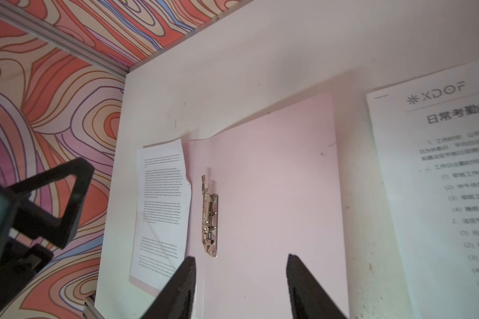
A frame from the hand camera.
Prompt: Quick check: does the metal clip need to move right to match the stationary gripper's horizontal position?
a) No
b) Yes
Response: b) Yes

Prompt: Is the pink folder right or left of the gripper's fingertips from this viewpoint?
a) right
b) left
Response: a) right

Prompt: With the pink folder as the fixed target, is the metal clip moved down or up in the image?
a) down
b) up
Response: b) up

